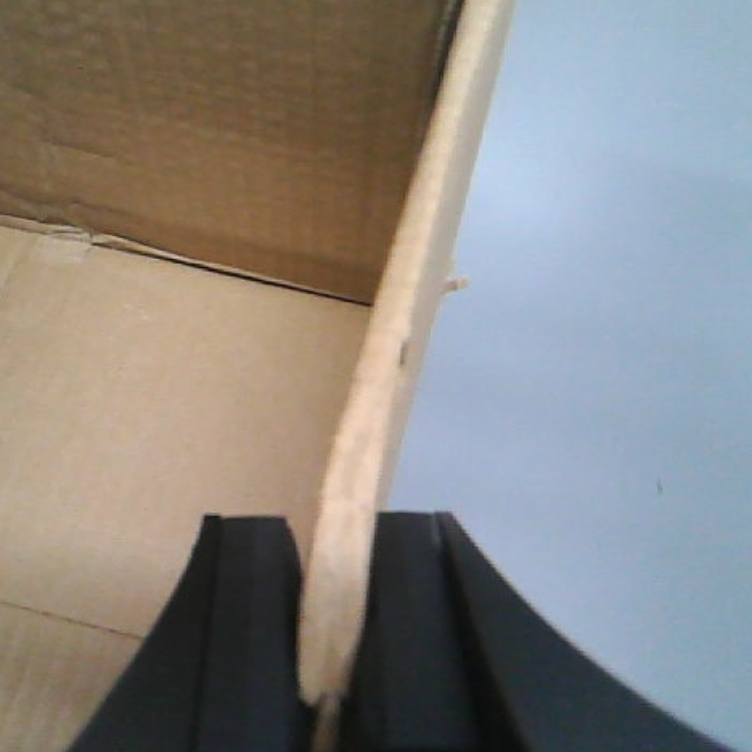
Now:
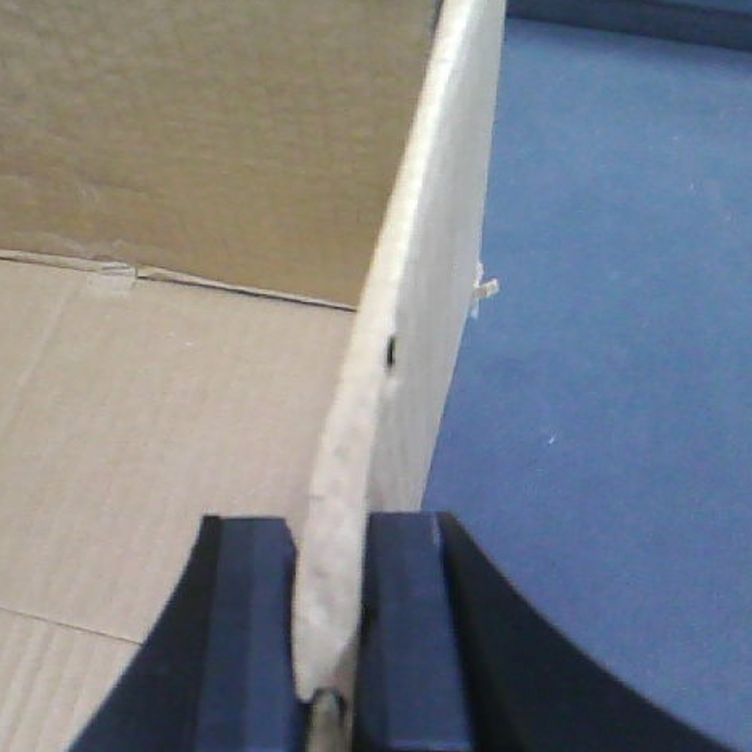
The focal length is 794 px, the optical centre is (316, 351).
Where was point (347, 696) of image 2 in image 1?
moved
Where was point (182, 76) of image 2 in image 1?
[168, 40]
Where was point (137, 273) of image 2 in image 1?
[91, 240]
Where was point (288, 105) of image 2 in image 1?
[284, 87]
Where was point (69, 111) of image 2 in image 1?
[34, 62]
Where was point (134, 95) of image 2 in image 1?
[110, 54]
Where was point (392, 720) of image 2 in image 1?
on the gripper
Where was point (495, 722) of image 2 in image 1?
on the gripper
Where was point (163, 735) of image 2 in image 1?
on the gripper
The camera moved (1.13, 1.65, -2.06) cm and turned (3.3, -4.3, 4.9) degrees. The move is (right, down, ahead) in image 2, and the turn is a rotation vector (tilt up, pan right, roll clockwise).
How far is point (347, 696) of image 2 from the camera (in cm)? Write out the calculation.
In image 1: it moved, so can't triangulate
Depth ≈ 9.3 cm
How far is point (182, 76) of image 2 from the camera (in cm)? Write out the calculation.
In image 1: (168, 40)
Lens distortion: small
Without the rotation = (168, 40) rotated by (-3.3, 4.3, -4.9) degrees = (208, 106)
Shift in y = 106 − 76 = 30 px
Pixels from centre = 106 − 351 = -245 px
Depth = (focal length × move down − pixels from centre × move ahead) / shift = (794 × 1.65 − (-245) × (-2.06)) / 30 = (1310.1 − 504.7) / 30 = 805.4 / 30 = 26.8 cm
